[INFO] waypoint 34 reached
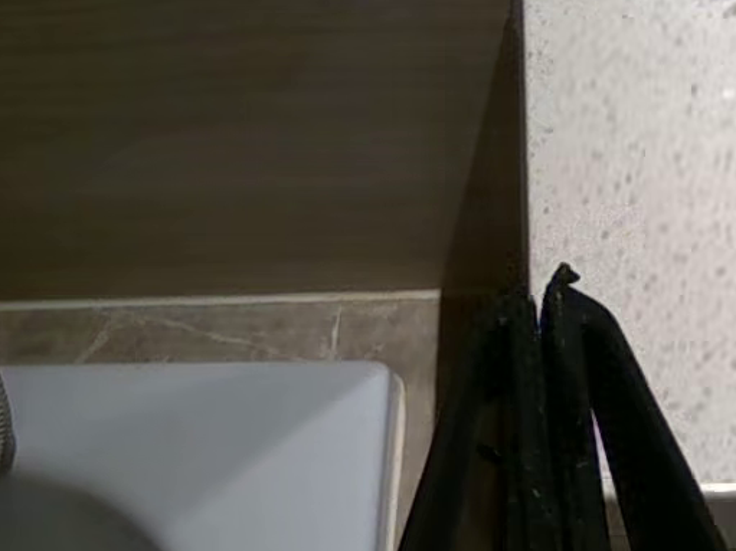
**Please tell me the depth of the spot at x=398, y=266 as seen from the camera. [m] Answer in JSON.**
{"result_m": 0.628}

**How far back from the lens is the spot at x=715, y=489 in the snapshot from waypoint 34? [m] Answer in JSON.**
{"result_m": 0.273}

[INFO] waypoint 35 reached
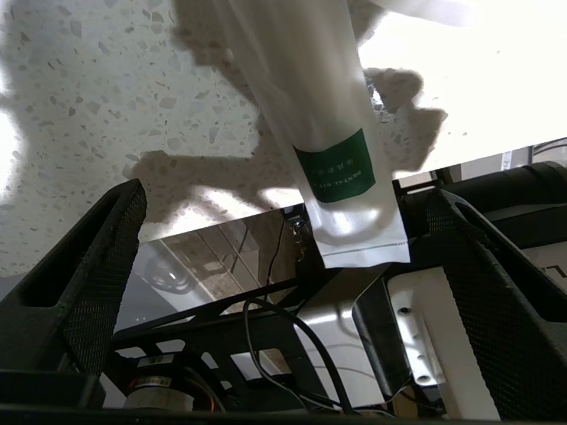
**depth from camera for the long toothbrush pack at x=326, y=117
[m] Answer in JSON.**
{"result_m": 0.118}

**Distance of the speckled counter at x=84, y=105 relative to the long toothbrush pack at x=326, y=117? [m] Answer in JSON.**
{"result_m": 0.086}

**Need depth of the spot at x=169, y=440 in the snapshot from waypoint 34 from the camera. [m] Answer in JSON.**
{"result_m": 0.585}

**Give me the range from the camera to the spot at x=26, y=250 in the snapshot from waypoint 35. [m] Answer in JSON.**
{"result_m": 0.196}

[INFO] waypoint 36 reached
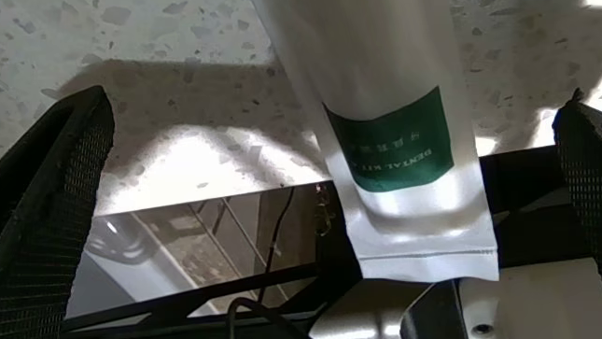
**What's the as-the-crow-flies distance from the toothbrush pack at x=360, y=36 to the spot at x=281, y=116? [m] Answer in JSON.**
{"result_m": 0.046}

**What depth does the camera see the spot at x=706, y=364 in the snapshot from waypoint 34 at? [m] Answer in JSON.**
{"result_m": 0.303}

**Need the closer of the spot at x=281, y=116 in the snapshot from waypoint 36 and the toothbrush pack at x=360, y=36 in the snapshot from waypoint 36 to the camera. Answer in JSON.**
{"result": "toothbrush pack at x=360, y=36 in the snapshot from waypoint 36"}

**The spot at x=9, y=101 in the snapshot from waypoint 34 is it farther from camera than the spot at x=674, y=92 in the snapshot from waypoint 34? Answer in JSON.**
{"result": true}

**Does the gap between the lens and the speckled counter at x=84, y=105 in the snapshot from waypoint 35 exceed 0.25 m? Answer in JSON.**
{"result": false}

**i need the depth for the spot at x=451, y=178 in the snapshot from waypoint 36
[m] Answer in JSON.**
{"result_m": 0.143}

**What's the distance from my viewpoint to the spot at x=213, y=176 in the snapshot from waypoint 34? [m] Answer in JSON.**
{"result_m": 0.585}

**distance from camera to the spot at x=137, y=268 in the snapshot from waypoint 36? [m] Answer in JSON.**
{"result_m": 0.735}

